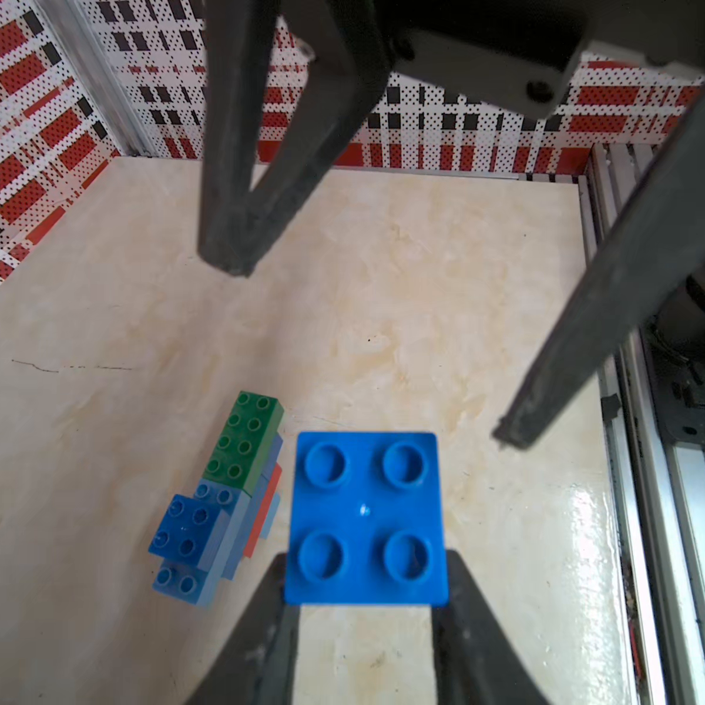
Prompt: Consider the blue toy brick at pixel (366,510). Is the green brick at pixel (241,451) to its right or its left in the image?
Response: left

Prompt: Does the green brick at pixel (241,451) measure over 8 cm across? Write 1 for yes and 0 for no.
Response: 0

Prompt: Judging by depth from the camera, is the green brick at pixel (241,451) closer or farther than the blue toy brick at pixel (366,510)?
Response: farther

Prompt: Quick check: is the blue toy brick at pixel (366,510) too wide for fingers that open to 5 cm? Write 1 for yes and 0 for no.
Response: 0

